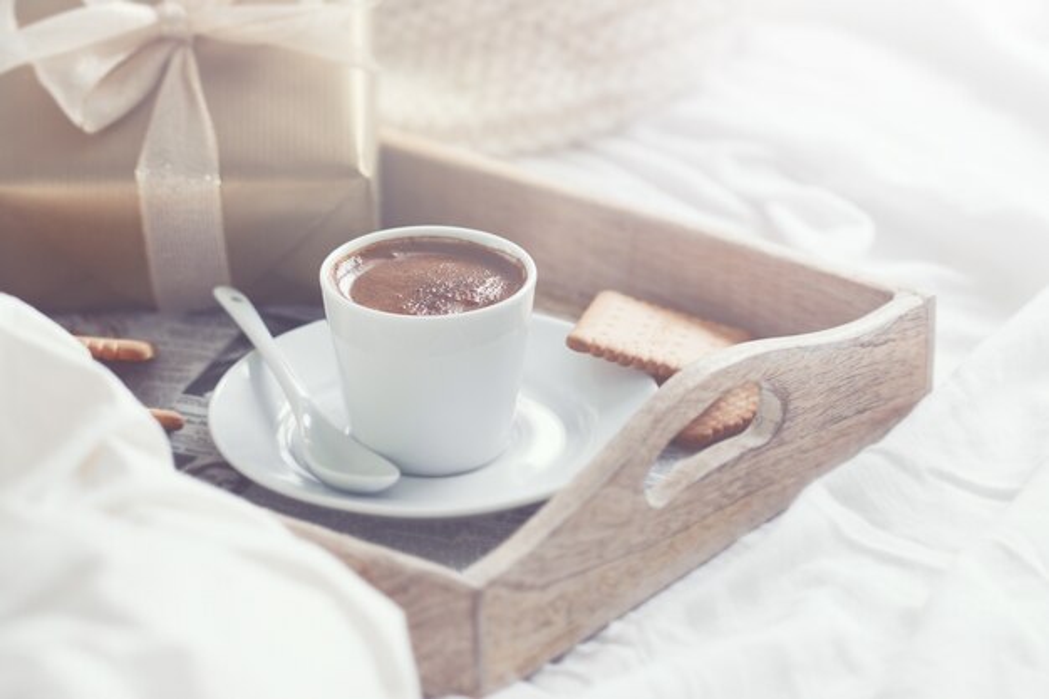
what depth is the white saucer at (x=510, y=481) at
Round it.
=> 60 centimetres
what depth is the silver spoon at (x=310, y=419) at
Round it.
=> 61 centimetres
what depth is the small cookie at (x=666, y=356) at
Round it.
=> 65 centimetres
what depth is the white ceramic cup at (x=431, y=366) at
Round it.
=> 58 centimetres
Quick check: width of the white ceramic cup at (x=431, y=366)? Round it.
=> 5 centimetres
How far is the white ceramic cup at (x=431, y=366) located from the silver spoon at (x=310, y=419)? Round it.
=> 5 centimetres
